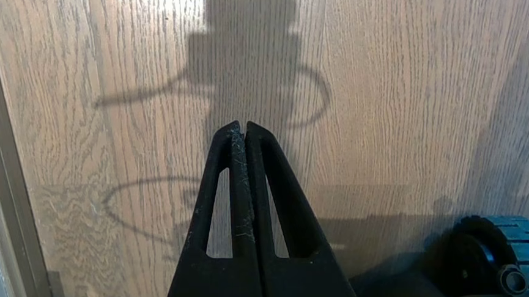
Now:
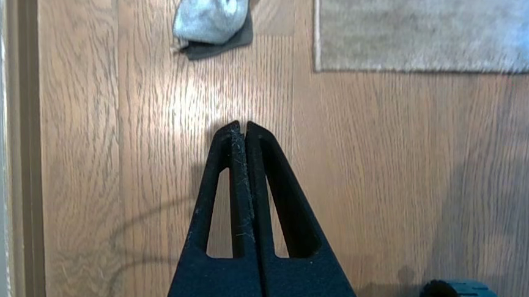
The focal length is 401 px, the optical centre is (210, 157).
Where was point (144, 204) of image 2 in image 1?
[135, 132]
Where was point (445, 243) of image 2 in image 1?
[496, 171]
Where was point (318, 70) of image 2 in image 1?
out of view
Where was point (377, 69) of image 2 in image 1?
out of view
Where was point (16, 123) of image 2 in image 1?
out of view
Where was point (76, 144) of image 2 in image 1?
[41, 62]
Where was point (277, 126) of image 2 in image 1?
[302, 31]
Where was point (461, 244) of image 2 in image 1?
[515, 172]
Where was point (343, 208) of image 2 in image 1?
[379, 133]
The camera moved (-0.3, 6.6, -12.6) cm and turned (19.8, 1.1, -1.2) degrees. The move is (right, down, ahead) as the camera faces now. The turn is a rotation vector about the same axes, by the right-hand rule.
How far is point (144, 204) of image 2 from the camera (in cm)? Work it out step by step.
Match in image 1: (135, 132)
Lens distortion: small
Corrected for the turn = (135, 132) rotated by (-19.8, -1.1, 1.2) degrees = (123, 272)
Disparity in y = 272 - 204 = 68 px
Pixels from centre = 272 - 157 = 115 px
Depth = (focal length * move down - pixels from centre * move ahead) / disparity = (401 * 6.6 - 115 * (-12.6)) / 68 = (2646.6 - (-1449)) / 68 = 4095.6 / 68 = 60.2 cm
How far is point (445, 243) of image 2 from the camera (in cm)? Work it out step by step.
Match in image 1: (496, 171)
Lens distortion: small
Corrected for the turn = (496, 171) rotated by (-19.8, -1.1, 1.2) degrees = (504, 323)
Disparity in y = 323 - 243 = 80 px
Pixels from centre = 323 - 157 = 166 px
Depth = (focal length * move down - pixels from centre * move ahead) / disparity = (401 * 6.6 - 166 * (-12.6)) / 80 = (2646.6 - (-2091.6)) / 80 = 4738.2 / 80 = 59.2 cm
